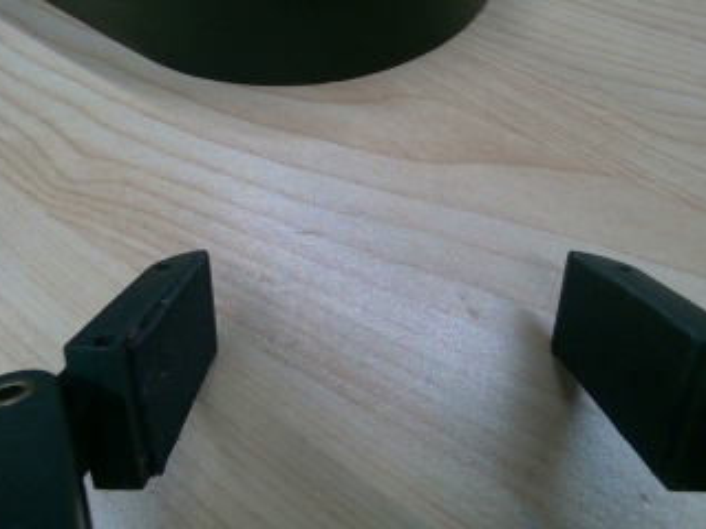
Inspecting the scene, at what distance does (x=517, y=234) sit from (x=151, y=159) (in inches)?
3.77

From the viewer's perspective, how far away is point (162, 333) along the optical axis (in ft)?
0.225

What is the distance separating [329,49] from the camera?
0.128 meters

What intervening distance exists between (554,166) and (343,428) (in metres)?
0.086

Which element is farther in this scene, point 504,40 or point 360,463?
point 504,40

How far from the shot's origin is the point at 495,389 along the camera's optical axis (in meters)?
0.099

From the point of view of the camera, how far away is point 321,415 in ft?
0.316

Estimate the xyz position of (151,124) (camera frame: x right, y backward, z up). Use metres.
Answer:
(-0.056, -0.132, 0.039)

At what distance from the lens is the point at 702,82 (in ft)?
0.463

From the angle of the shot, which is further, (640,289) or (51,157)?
(51,157)

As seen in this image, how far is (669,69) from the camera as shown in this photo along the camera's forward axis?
14.4 centimetres

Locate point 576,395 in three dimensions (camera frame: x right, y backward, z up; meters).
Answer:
(0.046, -0.099, -0.027)

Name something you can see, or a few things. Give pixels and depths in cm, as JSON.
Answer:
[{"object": "tray wall", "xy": [287, 42], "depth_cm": 12.5}]

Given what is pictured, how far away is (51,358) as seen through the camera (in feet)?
0.331

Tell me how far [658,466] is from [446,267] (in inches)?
2.25

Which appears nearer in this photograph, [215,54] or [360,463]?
[360,463]

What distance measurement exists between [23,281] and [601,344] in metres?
0.121

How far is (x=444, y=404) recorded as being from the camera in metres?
0.098
